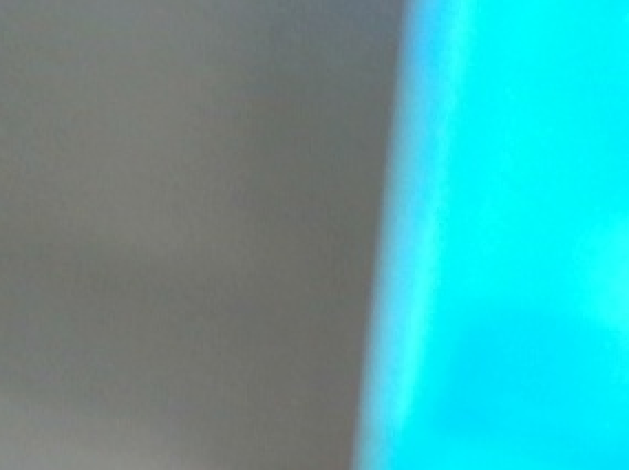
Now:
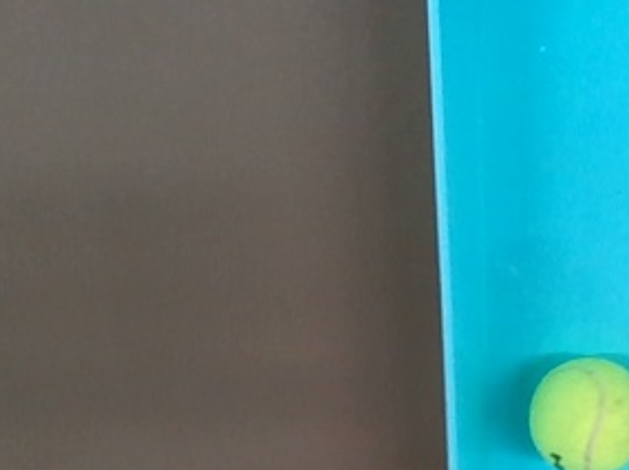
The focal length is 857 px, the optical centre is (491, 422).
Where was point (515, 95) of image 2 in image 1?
out of view
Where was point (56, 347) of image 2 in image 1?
out of view
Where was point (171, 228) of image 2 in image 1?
out of view
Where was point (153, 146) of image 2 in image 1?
out of view
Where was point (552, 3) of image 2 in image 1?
out of view
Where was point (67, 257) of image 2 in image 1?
out of view
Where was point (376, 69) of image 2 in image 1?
out of view
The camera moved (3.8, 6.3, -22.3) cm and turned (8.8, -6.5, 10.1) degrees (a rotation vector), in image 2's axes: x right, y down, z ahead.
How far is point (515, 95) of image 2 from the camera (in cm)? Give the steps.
Same point in image 1: out of view, so can't triangulate
Estimated depth ≈ 43.4 cm
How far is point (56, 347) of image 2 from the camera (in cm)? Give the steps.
Same point in image 1: out of view, so can't triangulate
Estimated depth ≈ 50.7 cm
